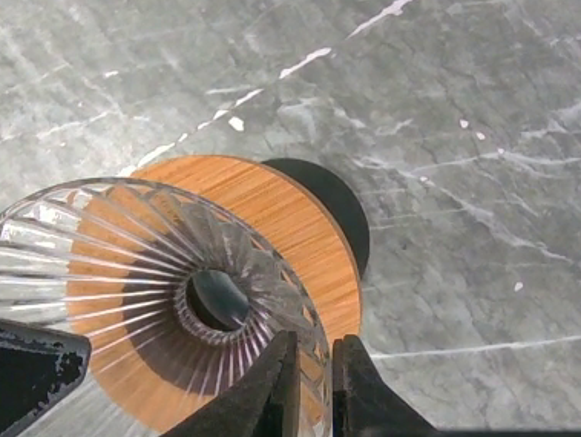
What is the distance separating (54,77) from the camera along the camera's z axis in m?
0.35

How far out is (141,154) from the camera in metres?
0.35

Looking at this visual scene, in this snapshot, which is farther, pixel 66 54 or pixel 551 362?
pixel 66 54

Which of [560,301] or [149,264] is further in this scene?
[560,301]

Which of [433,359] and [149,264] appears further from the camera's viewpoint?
[433,359]

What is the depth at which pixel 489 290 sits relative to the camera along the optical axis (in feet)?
1.06

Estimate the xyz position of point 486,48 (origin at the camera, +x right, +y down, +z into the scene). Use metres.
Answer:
(0.101, -0.087, 0.309)

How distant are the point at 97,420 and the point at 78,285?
0.150 ft

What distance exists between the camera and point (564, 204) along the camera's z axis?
1.021 feet

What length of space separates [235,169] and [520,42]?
0.626 ft

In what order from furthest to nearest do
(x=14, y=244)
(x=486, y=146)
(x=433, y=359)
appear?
(x=433, y=359) → (x=486, y=146) → (x=14, y=244)

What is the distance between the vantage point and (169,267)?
20.5 centimetres

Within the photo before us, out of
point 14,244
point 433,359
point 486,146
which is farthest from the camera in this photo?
point 433,359

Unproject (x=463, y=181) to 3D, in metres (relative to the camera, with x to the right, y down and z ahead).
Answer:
(0.093, -0.020, 0.319)

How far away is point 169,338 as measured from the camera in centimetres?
20.8

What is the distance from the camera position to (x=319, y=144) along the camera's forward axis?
1.085 ft

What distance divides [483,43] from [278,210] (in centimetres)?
17.8

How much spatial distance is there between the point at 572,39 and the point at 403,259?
0.466 ft

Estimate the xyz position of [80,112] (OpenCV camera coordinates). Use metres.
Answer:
(-0.116, -0.058, 0.353)

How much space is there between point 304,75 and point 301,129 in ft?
0.09

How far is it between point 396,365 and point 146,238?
0.19m

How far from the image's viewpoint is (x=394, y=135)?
1.059 feet

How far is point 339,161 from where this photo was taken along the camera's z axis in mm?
330
